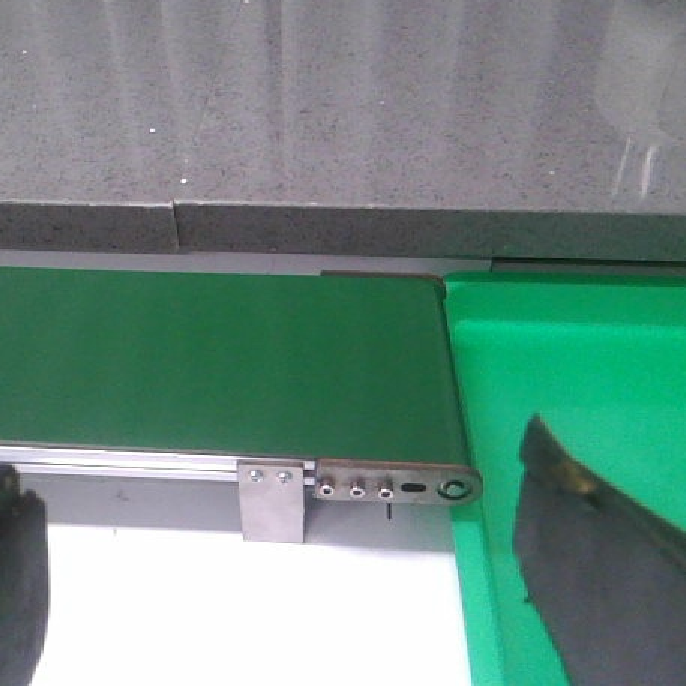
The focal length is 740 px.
[request] What is the depth value of the green bin at pixel 602,403? No need to be exact.
[reply] 48 centimeters
[request] Do we move right or left to line up with the green bin at pixel 602,403?
[reply] Right
